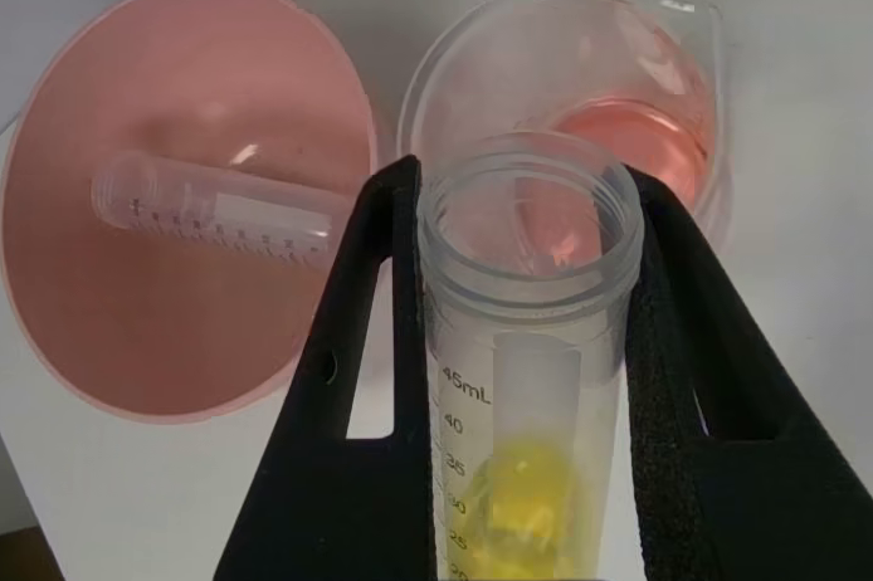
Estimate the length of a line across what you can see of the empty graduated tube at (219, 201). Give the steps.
Physical span ≈ 2.8 cm
Edge pixels: (211, 242), (226, 170)
Span in pixels = √((226 − 211)² + (242 − 170)²) = 74 px
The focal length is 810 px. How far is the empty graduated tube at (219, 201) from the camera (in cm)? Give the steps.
Depth = focal length × physical span / span in pixels = 810 × 2.8 / 74 = 30.6 cm
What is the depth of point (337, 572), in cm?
6.8
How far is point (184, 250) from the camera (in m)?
0.337
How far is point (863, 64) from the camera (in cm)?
27.4
